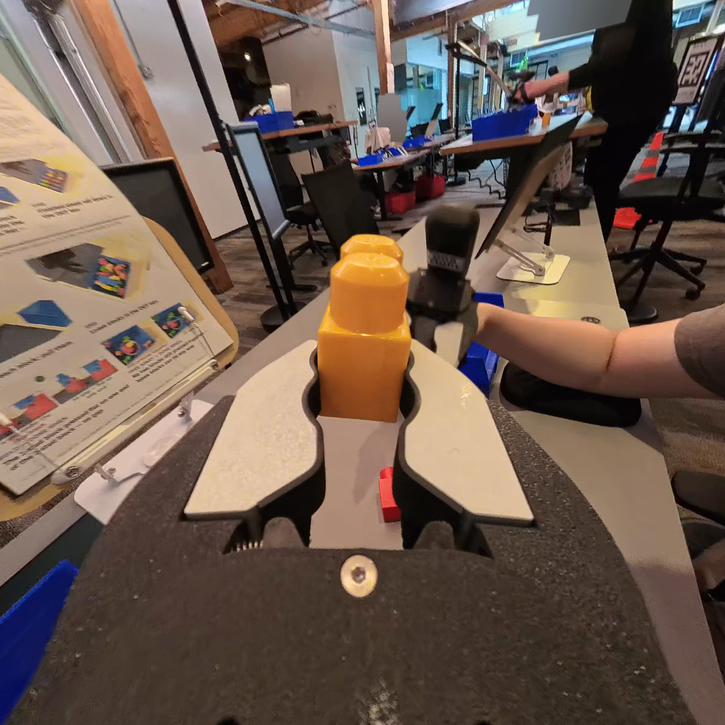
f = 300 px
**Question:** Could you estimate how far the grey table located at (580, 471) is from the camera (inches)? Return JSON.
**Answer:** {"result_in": 15.3}

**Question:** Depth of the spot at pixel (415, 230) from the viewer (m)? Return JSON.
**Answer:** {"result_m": 1.462}

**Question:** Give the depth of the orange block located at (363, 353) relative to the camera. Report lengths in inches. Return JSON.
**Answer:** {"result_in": 4.1}

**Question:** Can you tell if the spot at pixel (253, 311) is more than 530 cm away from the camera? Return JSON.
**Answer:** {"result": false}

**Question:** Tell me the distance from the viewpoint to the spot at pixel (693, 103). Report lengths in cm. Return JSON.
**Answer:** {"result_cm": 181.9}

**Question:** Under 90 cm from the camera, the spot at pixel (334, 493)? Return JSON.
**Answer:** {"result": true}

